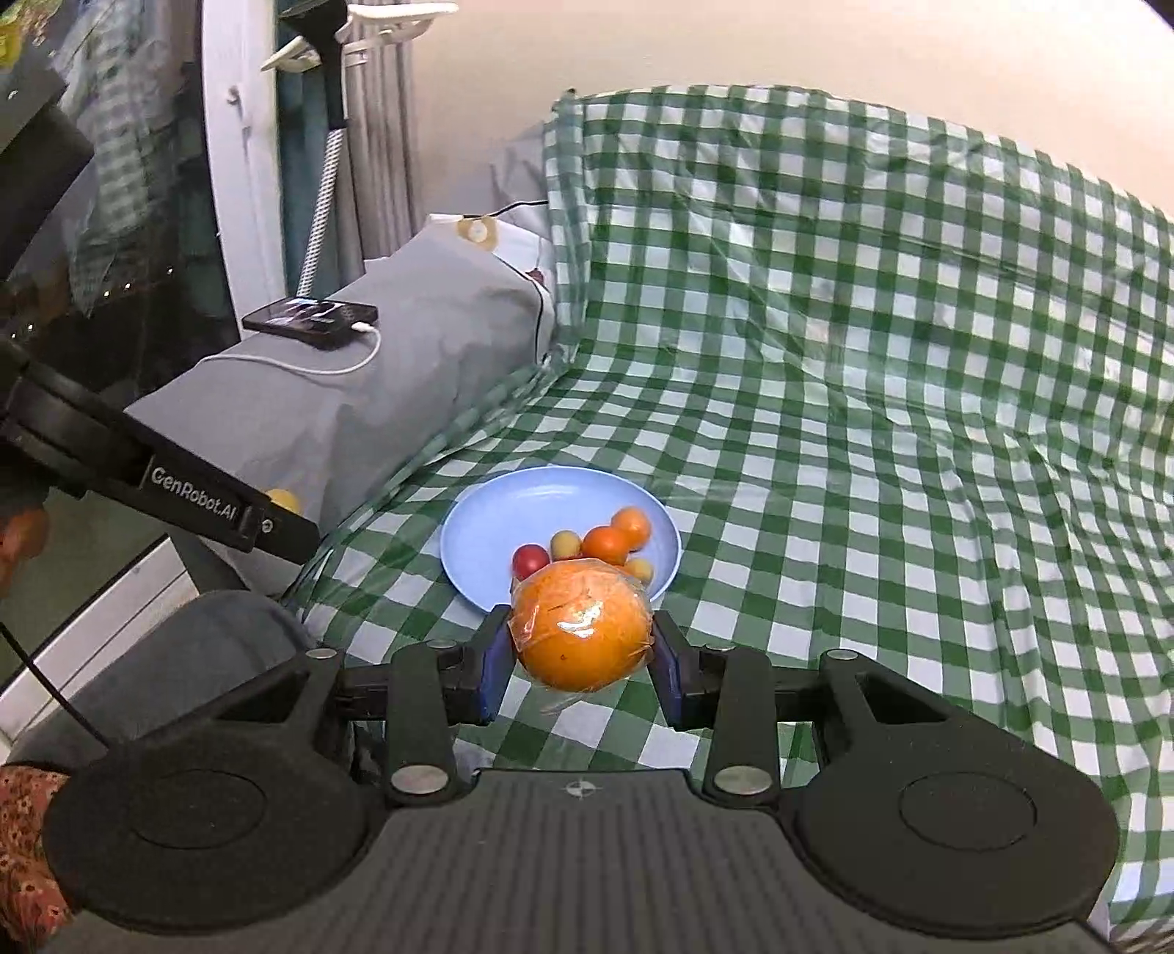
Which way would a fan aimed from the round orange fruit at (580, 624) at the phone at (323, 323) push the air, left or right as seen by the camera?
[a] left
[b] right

a

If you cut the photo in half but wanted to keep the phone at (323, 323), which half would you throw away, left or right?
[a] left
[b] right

b

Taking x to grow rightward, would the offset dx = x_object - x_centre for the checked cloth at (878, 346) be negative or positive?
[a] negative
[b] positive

b

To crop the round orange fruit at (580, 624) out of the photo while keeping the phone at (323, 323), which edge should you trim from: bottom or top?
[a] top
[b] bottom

b

